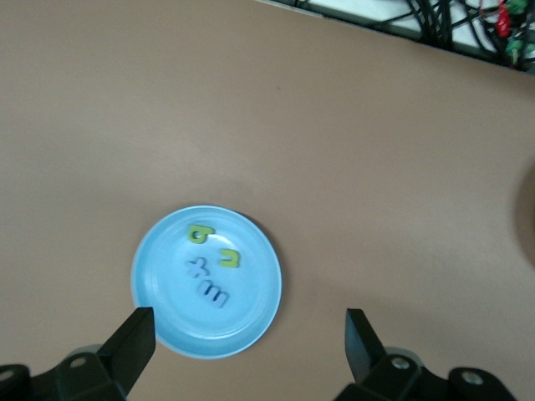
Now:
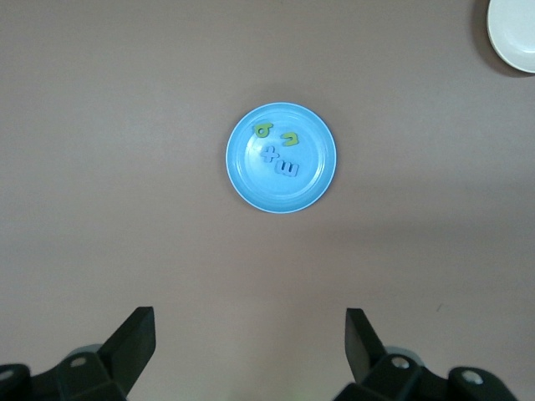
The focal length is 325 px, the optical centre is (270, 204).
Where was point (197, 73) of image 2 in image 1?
[148, 134]
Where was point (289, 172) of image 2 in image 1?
[213, 301]
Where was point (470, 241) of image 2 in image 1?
out of view
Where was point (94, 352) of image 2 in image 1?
on the gripper
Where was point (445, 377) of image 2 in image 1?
on the gripper
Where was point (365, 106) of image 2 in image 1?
[342, 252]
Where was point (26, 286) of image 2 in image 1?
out of view
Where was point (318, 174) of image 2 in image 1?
[250, 318]
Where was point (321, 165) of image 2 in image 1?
[257, 308]
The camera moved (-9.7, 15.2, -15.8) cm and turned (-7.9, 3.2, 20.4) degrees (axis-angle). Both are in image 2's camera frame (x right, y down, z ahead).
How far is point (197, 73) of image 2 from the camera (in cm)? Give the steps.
In image 1: (148, 134)
Lens distortion: small
Without the rotation = (148, 134) rotated by (7.9, -3.2, -20.4) degrees = (97, 138)
Disparity in x = 97 - 197 = -100 px
Pixels from centre = 97 - 270 = -173 px
Depth = (focal length * move right - pixels from centre * move ahead) / disparity = (325 * (-9.7) - (-173) * (-15.8)) / (-100) = (-3152.5 - 2733.4) / (-100) = -5885.9 / (-100) = 58.9 cm
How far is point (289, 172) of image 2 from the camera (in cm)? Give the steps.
In image 1: (213, 301)
Lens distortion: small
Without the rotation = (213, 301) rotated by (7.9, -3.2, -20.4) degrees = (226, 272)
Disparity in y = 272 - 172 = 100 px
Pixels from centre = 272 - 204 = 68 px
Depth = (focal length * move down - pixels from centre * move ahead) / disparity = (325 * 15.2 - 68 * (-15.8)) / 100 = (4940 - (-1074.4)) / 100 = 6014.4 / 100 = 60.1 cm
